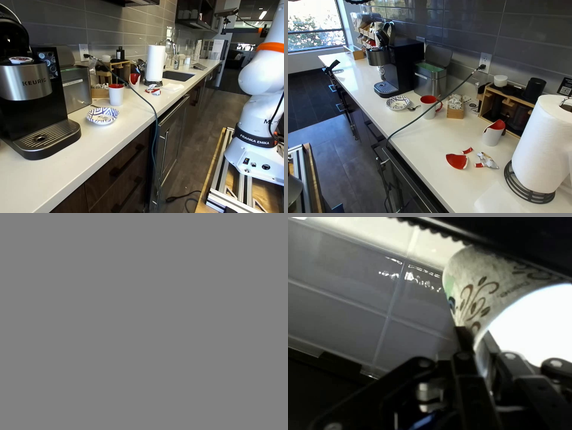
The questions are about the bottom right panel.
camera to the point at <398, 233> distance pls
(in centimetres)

42.4

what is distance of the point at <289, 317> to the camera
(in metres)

0.493

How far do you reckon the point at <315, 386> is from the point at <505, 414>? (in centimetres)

43.4

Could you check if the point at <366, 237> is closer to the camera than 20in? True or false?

true

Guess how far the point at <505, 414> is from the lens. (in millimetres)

95

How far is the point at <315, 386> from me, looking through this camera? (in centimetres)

46.2

